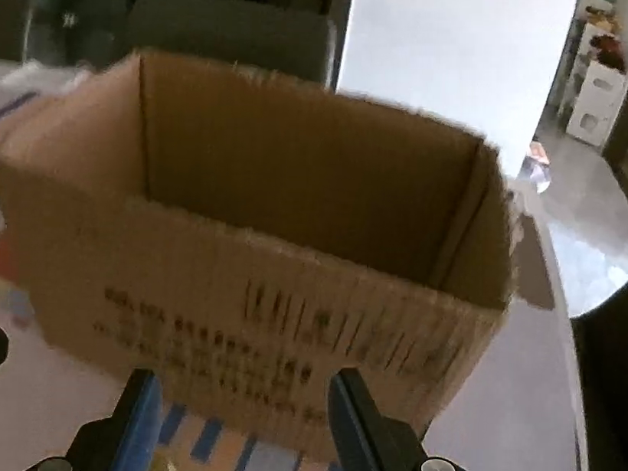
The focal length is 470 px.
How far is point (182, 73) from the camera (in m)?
0.290
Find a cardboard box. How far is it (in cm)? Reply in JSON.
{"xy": [142, 260], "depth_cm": 18.9}
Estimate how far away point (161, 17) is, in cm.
72.2
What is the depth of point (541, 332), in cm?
33.6
